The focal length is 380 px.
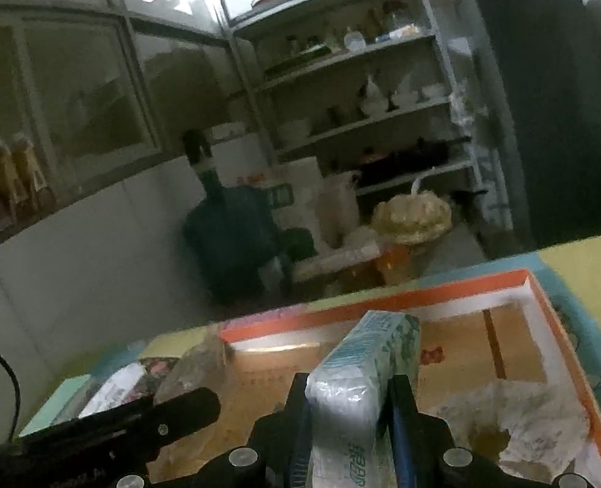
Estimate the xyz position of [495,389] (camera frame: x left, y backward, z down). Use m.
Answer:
(-0.106, -0.176, 0.079)

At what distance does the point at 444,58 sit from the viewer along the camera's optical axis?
1.579 meters

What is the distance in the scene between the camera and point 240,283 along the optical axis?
43.11 inches

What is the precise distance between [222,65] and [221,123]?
18.70 inches

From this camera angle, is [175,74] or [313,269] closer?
[313,269]

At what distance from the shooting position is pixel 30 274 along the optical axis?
582 millimetres

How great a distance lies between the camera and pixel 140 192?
0.967 m

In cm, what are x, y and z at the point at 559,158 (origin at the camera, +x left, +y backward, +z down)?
(-122.7, -148.0, -45.7)

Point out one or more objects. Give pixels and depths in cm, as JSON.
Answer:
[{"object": "pale green tissue pack", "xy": [363, 395], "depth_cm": 9.3}]

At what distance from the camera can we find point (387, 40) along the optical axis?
5.678 feet

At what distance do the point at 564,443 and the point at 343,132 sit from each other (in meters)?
2.058

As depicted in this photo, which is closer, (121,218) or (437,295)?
(437,295)

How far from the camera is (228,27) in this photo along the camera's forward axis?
1.781m

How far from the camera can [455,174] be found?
6.253 feet

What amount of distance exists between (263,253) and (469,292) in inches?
32.51

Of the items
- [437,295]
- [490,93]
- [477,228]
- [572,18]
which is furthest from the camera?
[477,228]

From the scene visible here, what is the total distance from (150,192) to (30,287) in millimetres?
491

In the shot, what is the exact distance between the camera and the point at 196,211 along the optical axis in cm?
108.5
